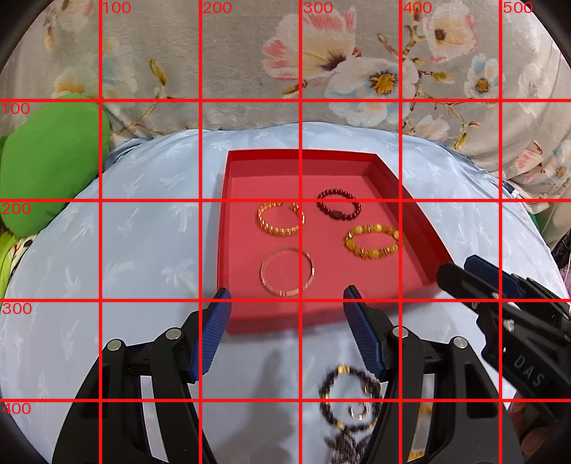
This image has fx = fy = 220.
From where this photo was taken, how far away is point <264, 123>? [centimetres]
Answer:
46.0cm
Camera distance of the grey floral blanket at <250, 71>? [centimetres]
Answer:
34.3cm
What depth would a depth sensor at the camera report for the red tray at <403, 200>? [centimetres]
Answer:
27.4cm
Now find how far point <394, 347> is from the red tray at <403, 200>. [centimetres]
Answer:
25.6cm
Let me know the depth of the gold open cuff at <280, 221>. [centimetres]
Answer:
27.3cm
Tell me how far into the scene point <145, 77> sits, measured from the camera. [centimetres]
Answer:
29.6cm
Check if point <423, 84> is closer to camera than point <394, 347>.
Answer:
no
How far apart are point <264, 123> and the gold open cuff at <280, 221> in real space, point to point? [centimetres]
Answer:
30.4cm
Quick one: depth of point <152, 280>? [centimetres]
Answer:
19.9cm
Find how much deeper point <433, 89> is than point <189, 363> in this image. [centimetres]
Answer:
29.2cm
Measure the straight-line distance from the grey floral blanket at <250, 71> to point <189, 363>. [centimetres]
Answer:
45.7cm
